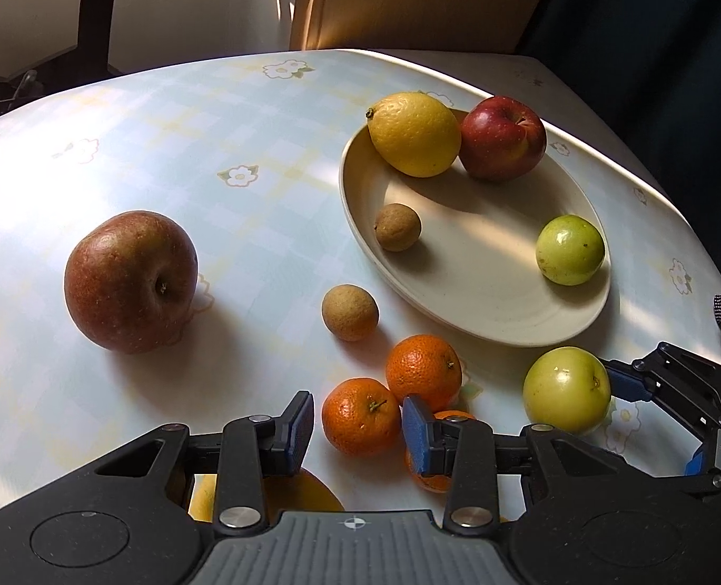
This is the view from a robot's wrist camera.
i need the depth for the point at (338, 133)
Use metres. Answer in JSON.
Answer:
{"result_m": 0.274}
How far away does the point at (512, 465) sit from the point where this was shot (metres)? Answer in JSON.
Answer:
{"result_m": 0.088}
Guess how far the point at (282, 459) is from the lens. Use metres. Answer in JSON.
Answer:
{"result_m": 0.092}
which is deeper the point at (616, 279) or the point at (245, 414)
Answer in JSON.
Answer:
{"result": "point at (616, 279)"}
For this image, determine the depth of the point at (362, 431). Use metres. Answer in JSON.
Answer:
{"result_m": 0.152}
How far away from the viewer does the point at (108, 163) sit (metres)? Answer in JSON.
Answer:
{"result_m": 0.222}
